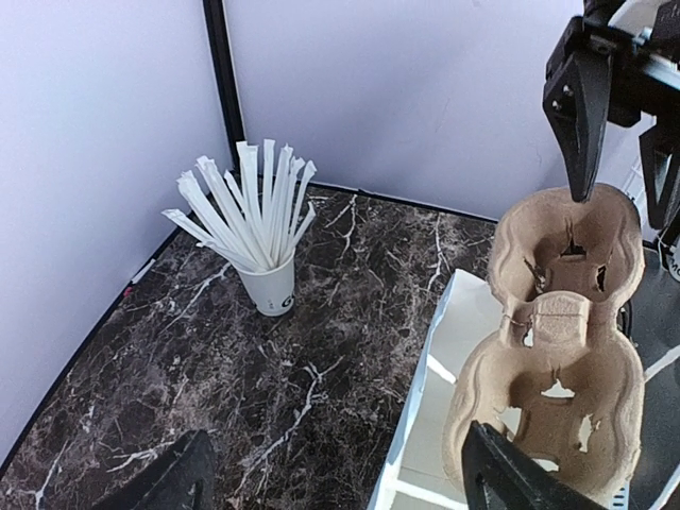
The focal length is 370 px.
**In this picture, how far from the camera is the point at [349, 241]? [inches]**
25.2 inches.

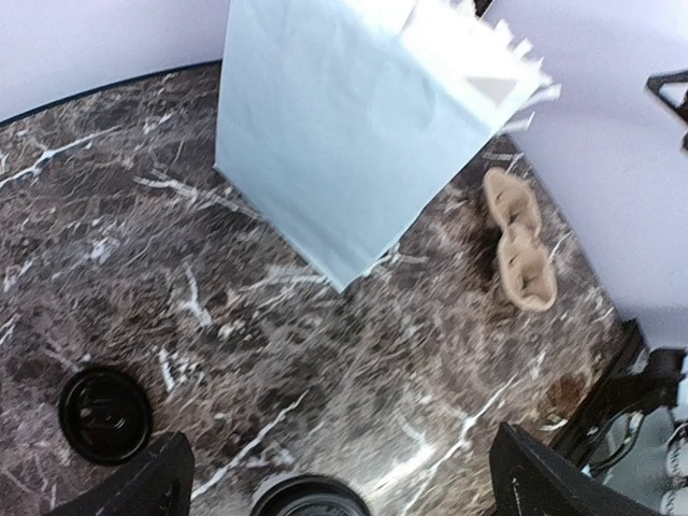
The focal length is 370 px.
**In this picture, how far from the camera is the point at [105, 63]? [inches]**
15.7 inches.

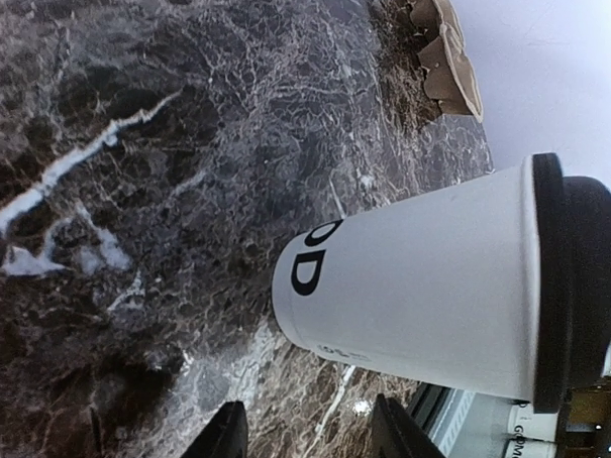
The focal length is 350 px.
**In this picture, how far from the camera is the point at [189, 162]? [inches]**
5.1 inches.

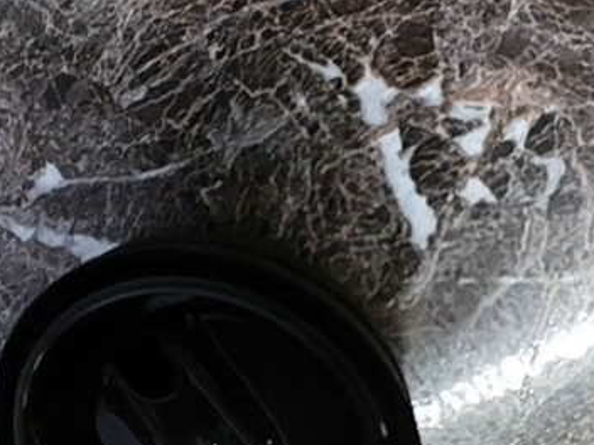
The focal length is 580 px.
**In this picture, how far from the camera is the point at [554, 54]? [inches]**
4.3 inches.

